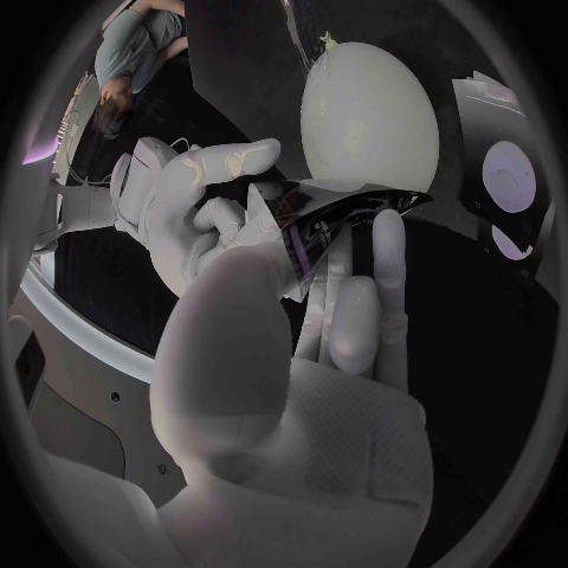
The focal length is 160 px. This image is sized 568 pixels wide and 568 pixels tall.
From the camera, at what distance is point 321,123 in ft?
0.369

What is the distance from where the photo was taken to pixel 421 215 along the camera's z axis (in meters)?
0.247

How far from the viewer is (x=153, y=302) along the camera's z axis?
3.181ft

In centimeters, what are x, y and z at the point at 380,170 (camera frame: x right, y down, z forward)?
(7.4, -7.2, 10.1)

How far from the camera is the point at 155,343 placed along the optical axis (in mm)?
1083

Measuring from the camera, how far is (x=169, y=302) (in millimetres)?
1026

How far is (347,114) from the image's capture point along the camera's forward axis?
0.092 m

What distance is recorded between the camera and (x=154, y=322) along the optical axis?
1.029 m

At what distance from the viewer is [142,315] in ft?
3.157

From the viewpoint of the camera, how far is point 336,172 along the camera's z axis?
12.6cm
